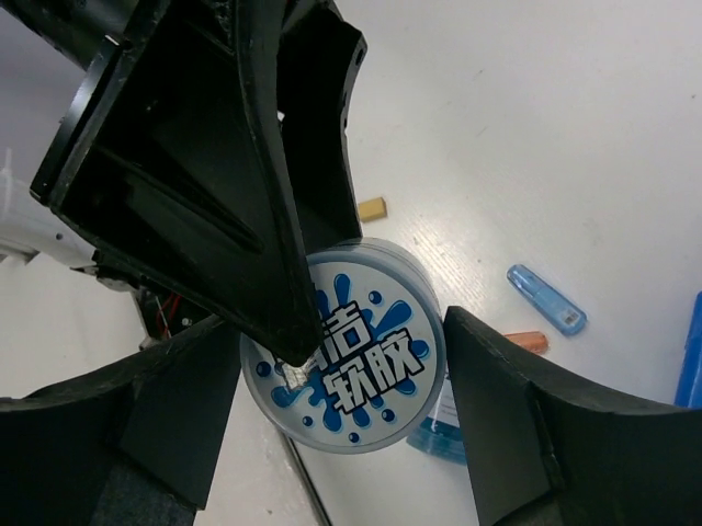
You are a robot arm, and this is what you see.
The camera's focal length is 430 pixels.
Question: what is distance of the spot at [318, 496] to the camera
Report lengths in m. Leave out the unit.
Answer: 0.449

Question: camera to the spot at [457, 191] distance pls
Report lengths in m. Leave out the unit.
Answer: 0.496

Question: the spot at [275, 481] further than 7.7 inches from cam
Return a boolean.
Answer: True

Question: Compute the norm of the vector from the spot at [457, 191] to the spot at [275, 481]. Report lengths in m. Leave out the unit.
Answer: 0.380

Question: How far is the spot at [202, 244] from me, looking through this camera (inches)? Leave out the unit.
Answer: 4.8

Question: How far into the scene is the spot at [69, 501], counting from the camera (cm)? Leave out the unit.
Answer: 6.5

